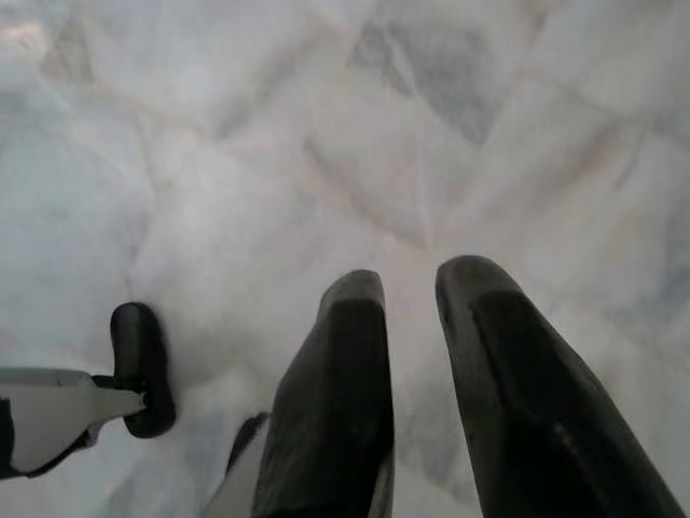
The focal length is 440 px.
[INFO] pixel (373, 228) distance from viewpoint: 67.1 centimetres.
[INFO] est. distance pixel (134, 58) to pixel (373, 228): 47.5 centimetres.
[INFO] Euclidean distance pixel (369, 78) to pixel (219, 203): 31.0 centimetres.
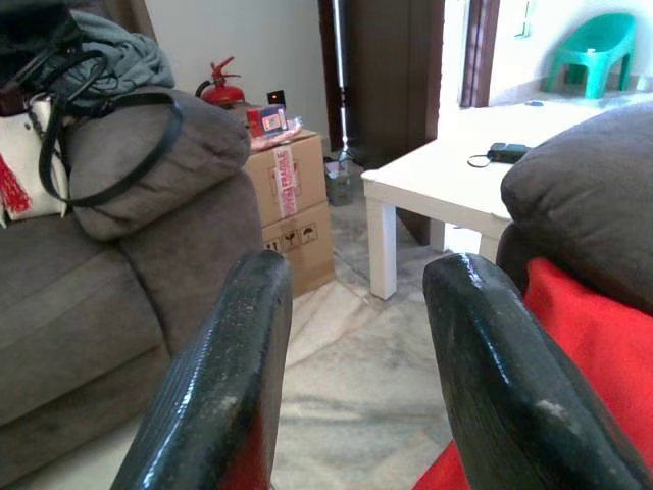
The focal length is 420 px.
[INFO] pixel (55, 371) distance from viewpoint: 60.1 centimetres.
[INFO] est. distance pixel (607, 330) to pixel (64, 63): 93.2 centimetres.
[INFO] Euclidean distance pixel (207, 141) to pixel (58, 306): 31.3 centimetres.
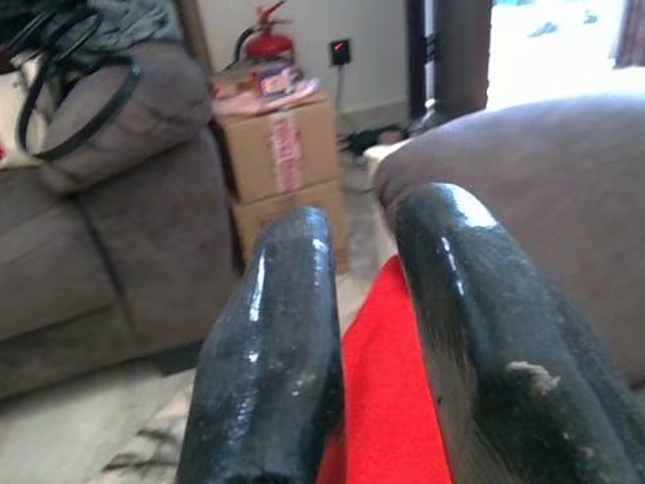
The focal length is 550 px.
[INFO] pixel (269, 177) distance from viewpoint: 115.4 centimetres.
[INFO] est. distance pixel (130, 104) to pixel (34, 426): 64.5 centimetres.
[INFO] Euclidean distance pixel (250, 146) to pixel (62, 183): 39.8 centimetres.
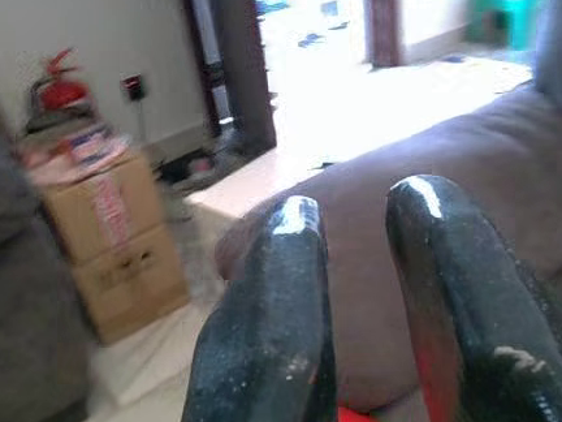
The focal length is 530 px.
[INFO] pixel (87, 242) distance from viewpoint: 117.2 centimetres.
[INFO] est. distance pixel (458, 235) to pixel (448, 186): 1.7 centimetres.
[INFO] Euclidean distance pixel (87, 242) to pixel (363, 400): 83.5 centimetres.
